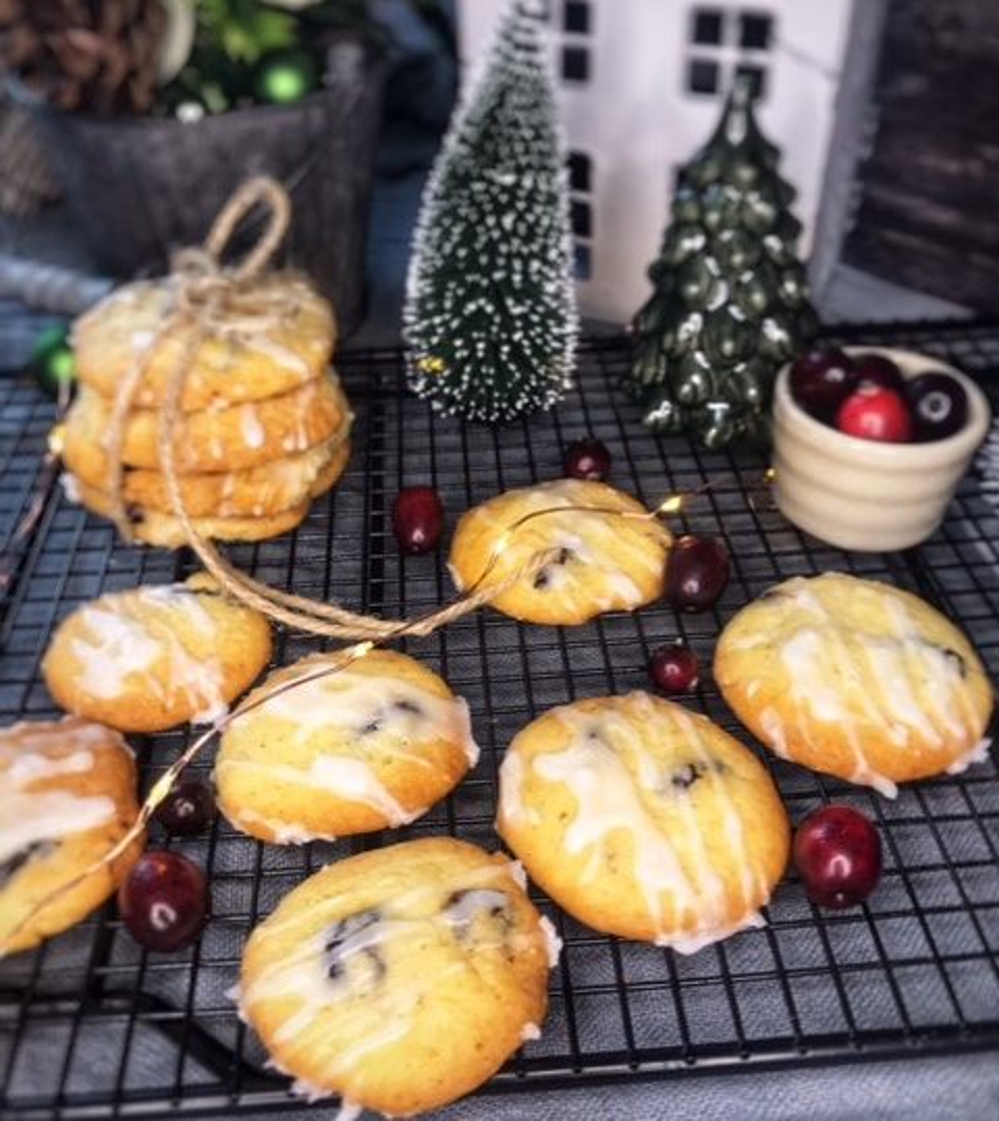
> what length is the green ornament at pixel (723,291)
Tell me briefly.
It's 9.7cm long.
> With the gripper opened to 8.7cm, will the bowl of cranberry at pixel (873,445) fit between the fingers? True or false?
true
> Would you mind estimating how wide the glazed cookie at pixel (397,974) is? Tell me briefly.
The glazed cookie at pixel (397,974): about 6.1cm.
